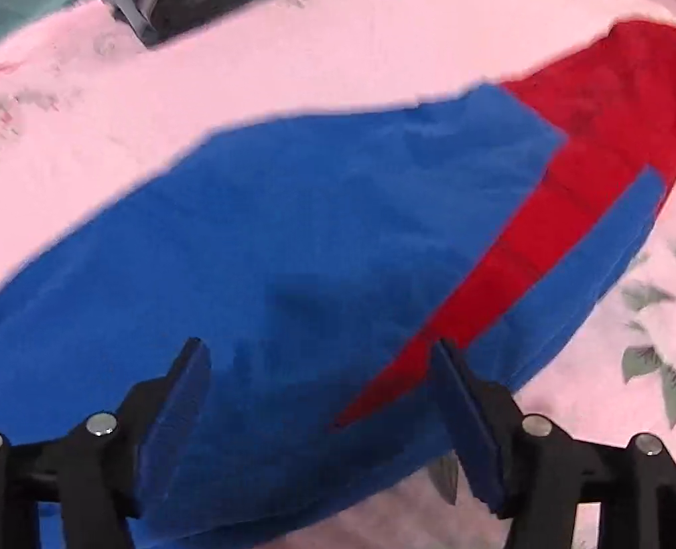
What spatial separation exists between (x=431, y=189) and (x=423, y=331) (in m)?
0.074

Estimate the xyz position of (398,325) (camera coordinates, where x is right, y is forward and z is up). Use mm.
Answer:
(24, 158, -20)

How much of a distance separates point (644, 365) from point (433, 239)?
112 millimetres

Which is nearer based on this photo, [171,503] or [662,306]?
[171,503]

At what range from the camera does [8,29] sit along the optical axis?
1.361ft

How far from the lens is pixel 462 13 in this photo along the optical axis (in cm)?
33.1

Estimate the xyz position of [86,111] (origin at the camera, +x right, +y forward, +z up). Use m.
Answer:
(-0.237, 0.314, 0.150)

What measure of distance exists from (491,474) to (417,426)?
6.9 centimetres

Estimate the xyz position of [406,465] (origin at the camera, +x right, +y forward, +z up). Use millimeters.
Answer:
(25, 134, -68)

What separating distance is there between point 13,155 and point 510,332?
43.4 cm

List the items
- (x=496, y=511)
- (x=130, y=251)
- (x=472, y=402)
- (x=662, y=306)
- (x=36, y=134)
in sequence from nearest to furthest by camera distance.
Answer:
(x=496, y=511)
(x=472, y=402)
(x=662, y=306)
(x=130, y=251)
(x=36, y=134)

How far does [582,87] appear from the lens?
0.701ft

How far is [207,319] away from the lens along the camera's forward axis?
170 mm

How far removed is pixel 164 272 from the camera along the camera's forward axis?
0.184 metres

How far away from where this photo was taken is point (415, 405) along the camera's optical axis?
14.2 cm

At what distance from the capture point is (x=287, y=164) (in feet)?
0.695

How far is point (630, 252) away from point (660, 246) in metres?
0.032

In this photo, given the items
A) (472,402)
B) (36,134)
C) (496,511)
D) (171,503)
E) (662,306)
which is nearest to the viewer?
(496,511)

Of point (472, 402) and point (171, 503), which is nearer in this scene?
point (472, 402)

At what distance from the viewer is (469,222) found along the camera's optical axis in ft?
0.576

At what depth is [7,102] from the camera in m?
0.354

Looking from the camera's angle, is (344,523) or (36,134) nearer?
(344,523)

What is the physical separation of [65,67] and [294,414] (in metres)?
0.482
